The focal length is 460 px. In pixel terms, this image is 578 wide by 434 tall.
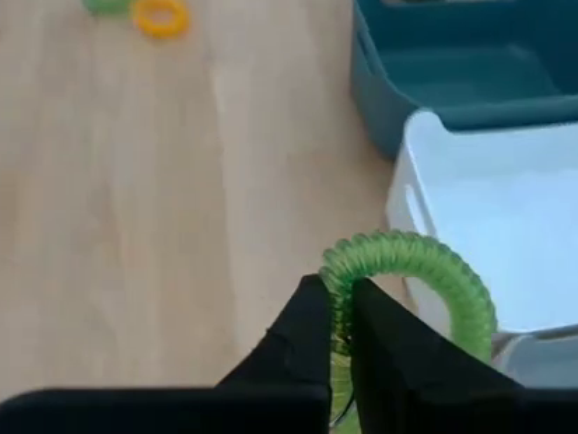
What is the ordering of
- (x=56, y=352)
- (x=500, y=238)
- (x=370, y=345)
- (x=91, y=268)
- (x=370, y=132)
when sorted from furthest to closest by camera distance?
(x=370, y=132)
(x=500, y=238)
(x=91, y=268)
(x=56, y=352)
(x=370, y=345)

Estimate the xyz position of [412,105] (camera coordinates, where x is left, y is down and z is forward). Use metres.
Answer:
(-0.075, -0.068, 0.275)

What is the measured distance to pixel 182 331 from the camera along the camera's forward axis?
276 mm

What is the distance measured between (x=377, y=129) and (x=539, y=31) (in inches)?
7.39

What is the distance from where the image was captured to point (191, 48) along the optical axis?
39.3cm

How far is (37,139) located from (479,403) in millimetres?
368

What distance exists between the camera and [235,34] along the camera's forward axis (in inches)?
15.96

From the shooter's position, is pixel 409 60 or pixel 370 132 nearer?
pixel 370 132

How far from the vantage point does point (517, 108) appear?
0.285m

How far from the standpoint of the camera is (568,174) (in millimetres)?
342

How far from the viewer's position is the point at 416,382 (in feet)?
0.197

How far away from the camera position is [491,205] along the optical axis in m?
0.328

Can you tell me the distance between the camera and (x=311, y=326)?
0.077 m

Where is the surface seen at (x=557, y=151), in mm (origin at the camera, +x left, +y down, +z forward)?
(-194, -47, 323)

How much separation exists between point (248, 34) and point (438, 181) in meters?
0.214

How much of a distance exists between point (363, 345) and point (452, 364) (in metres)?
0.021

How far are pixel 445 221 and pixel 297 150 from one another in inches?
4.76

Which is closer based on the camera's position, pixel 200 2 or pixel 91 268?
pixel 91 268

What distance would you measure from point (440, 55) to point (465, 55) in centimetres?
2.4

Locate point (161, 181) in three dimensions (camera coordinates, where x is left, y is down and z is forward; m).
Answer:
(0.092, -0.026, 0.327)

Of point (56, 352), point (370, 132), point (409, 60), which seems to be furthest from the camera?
point (409, 60)

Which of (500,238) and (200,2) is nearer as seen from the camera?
(500,238)

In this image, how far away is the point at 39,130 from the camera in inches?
13.42
